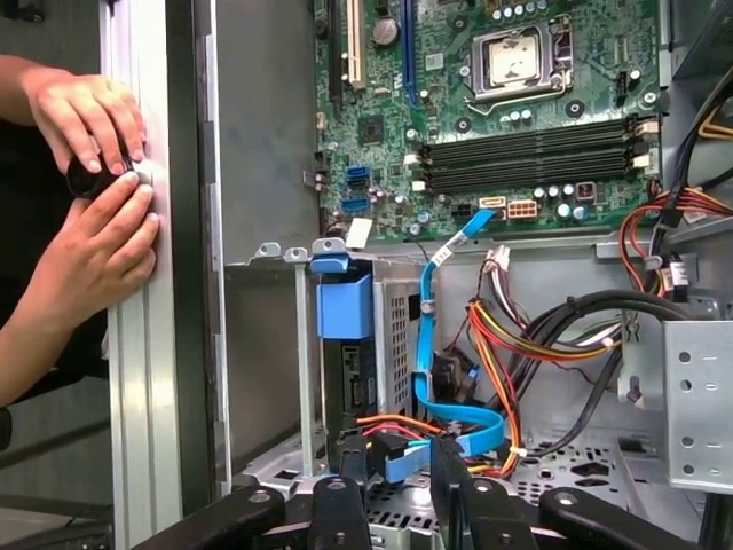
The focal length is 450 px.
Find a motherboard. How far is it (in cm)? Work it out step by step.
Position in the image: (515, 108)
Edges: (316, 120), (659, 120)
Size in pixels = 659 - 316 = 343 px
Real size ≈ 24.5 cm
Depth = focal length × real size / size in pixels = 450 × 24.5 / 343 = 32.1 cm
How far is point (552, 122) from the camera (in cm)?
31.3
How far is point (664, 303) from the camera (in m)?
0.22
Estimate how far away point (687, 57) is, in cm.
26.9
